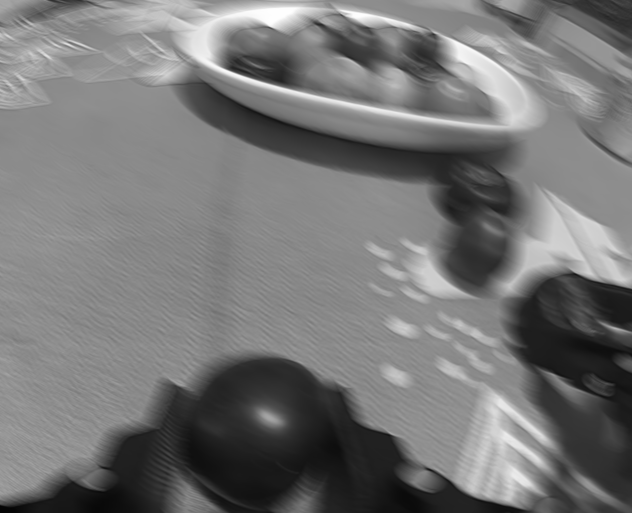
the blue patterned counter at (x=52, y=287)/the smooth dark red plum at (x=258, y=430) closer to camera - The smooth dark red plum
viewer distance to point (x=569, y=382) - 13.1 cm
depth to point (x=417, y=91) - 23.1 cm
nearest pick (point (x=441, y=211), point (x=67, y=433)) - Point (x=67, y=433)
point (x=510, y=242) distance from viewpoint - 16.3 cm
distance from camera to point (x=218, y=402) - 9.3 cm
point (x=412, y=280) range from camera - 17.3 cm
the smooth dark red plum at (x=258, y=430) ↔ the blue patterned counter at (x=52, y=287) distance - 10.6 cm
